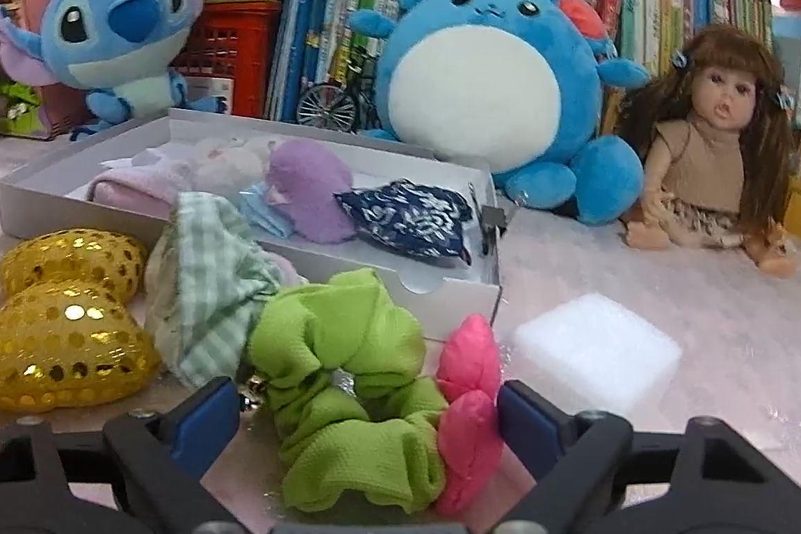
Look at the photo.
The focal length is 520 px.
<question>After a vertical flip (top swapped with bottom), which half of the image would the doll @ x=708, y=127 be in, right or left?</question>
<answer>right</answer>
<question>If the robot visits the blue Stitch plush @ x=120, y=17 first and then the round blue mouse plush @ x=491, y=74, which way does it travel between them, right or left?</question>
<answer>right</answer>
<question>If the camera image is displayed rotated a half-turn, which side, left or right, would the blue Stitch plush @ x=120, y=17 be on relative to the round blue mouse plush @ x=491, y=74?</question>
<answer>right</answer>
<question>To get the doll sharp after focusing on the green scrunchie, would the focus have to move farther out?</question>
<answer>yes</answer>
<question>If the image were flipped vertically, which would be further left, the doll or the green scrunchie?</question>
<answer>the green scrunchie</answer>
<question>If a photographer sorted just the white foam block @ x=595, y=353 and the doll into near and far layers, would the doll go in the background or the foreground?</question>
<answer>the background</answer>
